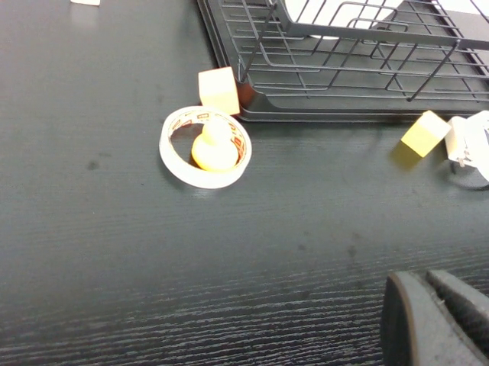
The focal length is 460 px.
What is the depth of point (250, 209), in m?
0.459
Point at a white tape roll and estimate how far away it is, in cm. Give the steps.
Position in the image: (187, 116)
Opposite edges: (162, 126), (245, 167)
Size in pixels = sqrt((245 - 162)^2 + (167 - 126)^2) = 93 px
Actual size: about 9.4 cm
Depth = focal length * actual size / size in pixels = 460 * 9.4 / 93 = 46.5 cm
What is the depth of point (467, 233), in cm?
52.9
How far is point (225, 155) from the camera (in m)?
0.467
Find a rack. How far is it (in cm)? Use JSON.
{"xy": [276, 75], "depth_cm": 55.9}
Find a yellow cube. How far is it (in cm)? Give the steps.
Position in the image: (430, 129)
Opposite edges: (415, 123), (437, 143)
Size in pixels = sqrt((437 - 415)^2 + (143 - 123)^2) = 30 px
Actual size: about 3.6 cm
Depth = focal length * actual size / size in pixels = 460 * 3.6 / 30 = 55.2 cm
